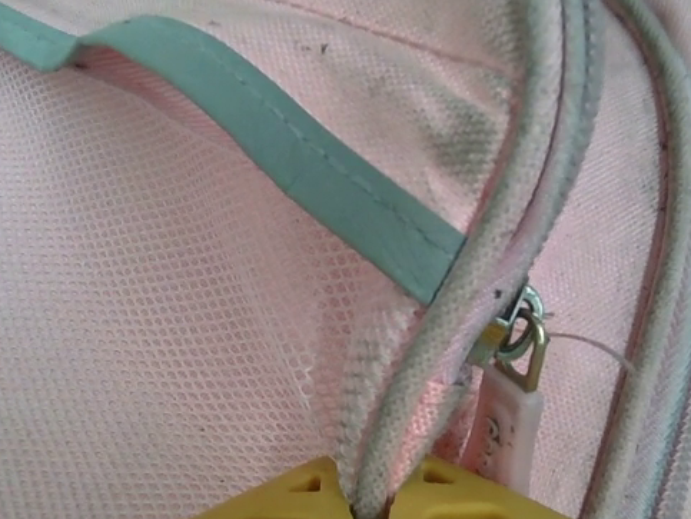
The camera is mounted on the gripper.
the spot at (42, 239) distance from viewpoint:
5.9 inches.
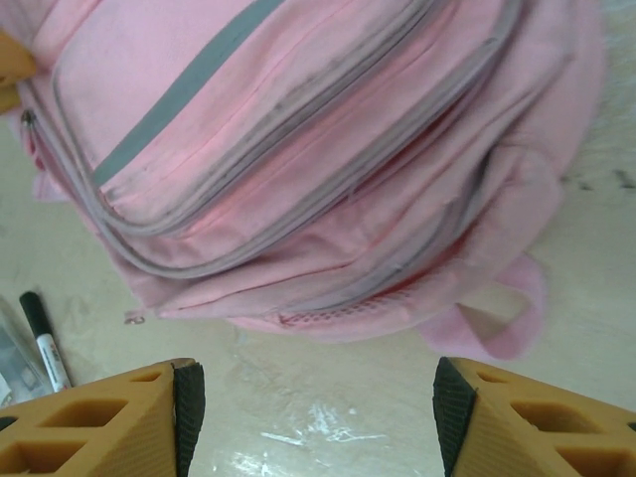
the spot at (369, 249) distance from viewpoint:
6.3 inches.
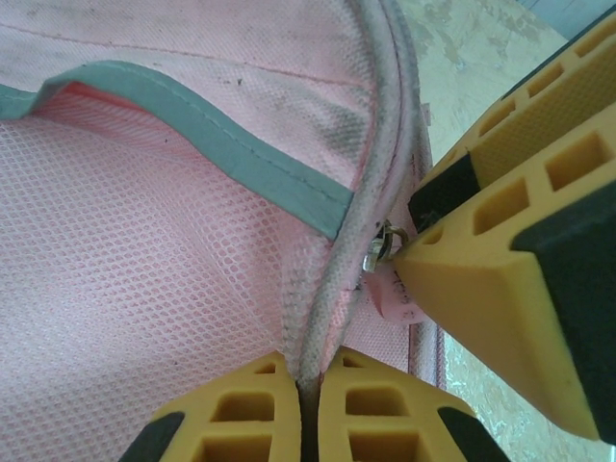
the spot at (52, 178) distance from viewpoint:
5.1 inches.
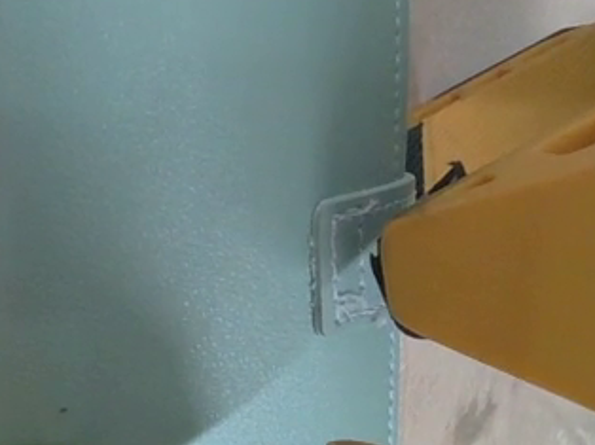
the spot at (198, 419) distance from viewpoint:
4.0 inches.
